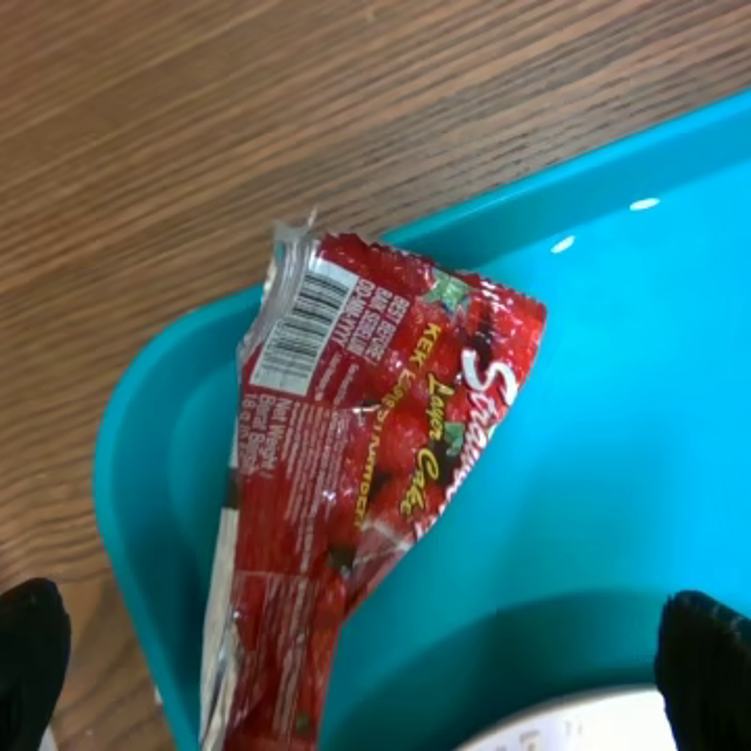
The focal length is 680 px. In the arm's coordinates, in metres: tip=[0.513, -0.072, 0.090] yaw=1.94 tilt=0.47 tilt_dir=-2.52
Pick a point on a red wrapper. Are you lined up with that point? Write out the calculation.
Red wrapper: pixel (389, 351)
Going straight down, the gripper lands at: (398, 515)
Gap right in the picture ~ -0.003 m
Gap up in the picture ~ 0.040 m
Picture right, in the arm's axes = (cos(yaw), sin(yaw)) = (cos(1.94), sin(1.94)) = (-0.361, 0.933)
Picture up, in the arm's axes = (-sin(yaw), cos(yaw)) = (-0.933, -0.361)
Move = gap right * picture right + gap up * picture up = -0.003 * (-0.361, 0.933) + 0.040 * (-0.933, -0.361) = (-0.036, -0.017) m
New position = tip + move = (0.513, -0.072) + (-0.036, -0.017) = (0.477, -0.089) m
Length of the move = sqrt((-0.036)**2 + (-0.017)**2) = 0.040 m
Lined up (within 0.02 m)? 0.040 >= 0.02, so no
